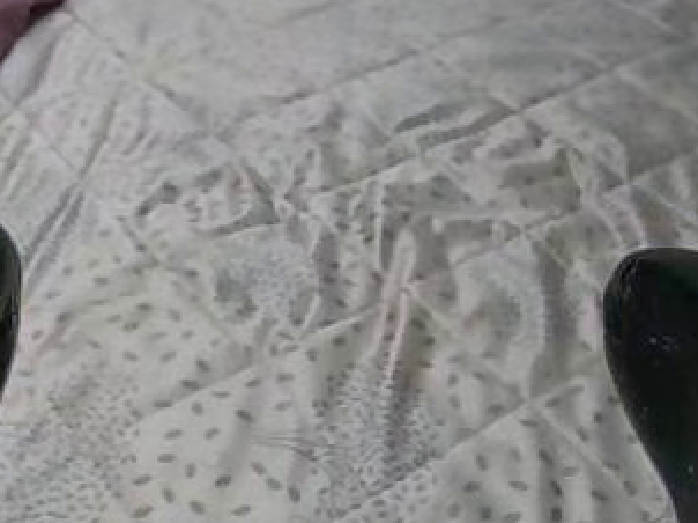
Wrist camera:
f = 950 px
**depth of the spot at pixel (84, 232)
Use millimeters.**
552

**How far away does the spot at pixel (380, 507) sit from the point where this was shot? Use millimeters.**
434

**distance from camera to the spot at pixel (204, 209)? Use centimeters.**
57.5

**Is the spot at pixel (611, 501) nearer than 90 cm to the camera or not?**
Yes.

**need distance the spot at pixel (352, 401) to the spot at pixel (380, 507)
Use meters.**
0.061

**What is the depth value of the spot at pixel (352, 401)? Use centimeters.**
47.7

